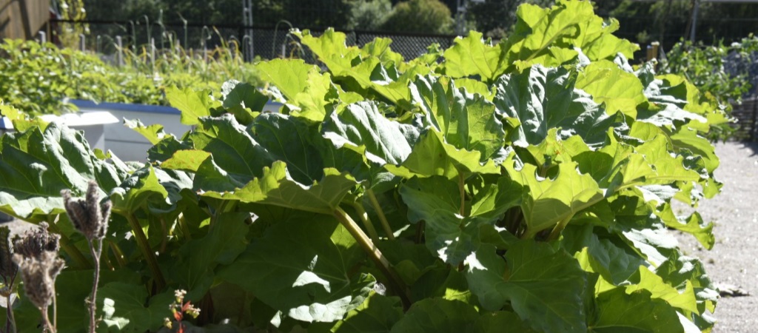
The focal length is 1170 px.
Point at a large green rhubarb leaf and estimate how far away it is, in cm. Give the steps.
Location: (303, 269)
Opposite edges: (220, 269), (373, 278)
Apparent size = √((373 − 220)² + (278 − 269)²) = 153 px
Actual size ≈ 32.0 cm
Depth = focal length × actual size ÷ apparent size = 1170 × 32.0 ÷ 153 = 244.7 cm
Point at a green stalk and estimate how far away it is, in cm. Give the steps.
Location: (374, 255)
Opposite edges: (337, 207), (410, 304)
Apparent size = √((410 − 337)² + (304 − 207)²) = 121 px
Actual size ≈ 26.0 cm
Depth = focal length × actual size ÷ apparent size = 1170 × 26.0 ÷ 121 = 251.4 cm
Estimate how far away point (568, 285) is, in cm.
235.0
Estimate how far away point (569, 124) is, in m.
2.850
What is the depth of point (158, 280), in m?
2.564
